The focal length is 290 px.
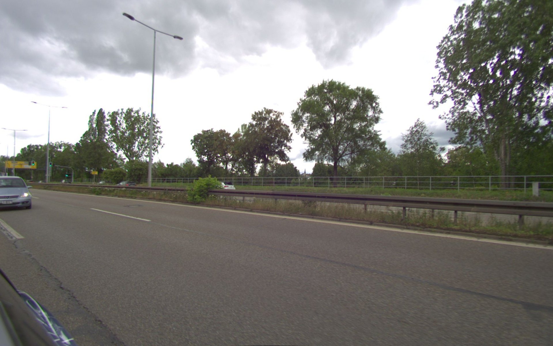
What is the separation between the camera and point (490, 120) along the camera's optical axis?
95.4ft

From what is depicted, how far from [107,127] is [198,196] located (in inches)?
2611

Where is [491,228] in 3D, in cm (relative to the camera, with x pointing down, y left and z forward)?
(130, -522, 684)

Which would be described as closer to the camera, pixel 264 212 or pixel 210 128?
pixel 264 212

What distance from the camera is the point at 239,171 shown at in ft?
191

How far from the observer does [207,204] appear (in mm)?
13920

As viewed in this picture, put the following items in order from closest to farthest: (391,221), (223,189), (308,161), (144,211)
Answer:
(391,221), (144,211), (223,189), (308,161)

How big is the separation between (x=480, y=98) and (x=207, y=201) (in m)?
25.3

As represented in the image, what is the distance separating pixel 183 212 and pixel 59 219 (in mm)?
4205

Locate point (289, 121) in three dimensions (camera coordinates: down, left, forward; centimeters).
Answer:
(-601, -217, 3531)

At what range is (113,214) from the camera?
11.4 metres

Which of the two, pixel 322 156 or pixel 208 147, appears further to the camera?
pixel 208 147

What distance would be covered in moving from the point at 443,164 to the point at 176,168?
176ft

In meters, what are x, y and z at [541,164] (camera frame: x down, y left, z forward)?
(-0.74, -26.58, 28.35)

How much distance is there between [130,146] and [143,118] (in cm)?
947

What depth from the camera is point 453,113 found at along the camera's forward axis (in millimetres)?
30335

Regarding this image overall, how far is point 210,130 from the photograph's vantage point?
55.8 meters

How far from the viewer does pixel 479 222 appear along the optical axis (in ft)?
23.6

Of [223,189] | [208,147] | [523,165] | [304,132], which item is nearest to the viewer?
[223,189]

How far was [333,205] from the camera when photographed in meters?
9.85

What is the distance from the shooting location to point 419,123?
33426 millimetres

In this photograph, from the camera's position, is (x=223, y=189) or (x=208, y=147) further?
(x=208, y=147)

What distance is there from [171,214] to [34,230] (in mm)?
4063
